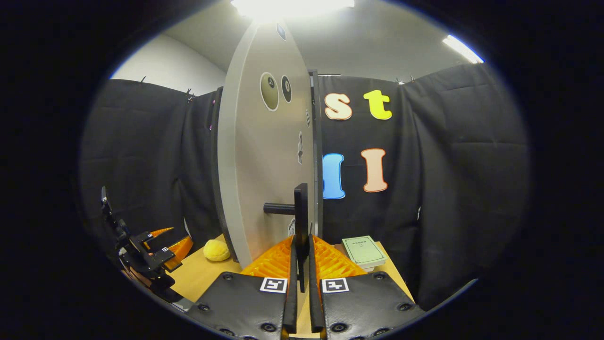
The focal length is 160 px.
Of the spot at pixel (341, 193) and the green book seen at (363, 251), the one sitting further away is the spot at pixel (341, 193).
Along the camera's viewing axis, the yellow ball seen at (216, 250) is 0.594 m out.
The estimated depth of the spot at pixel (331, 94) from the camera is 0.893 m.
